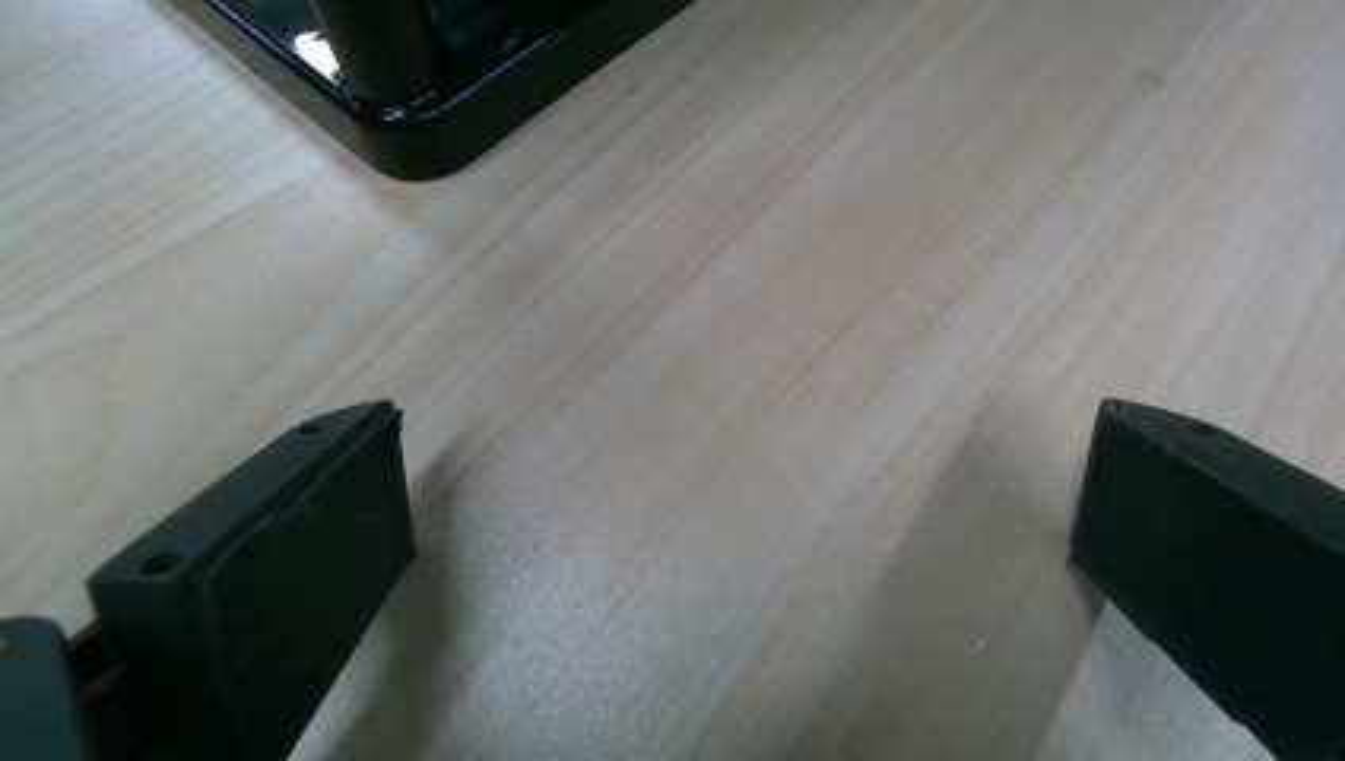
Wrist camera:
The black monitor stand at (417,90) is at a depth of twelve centimetres.
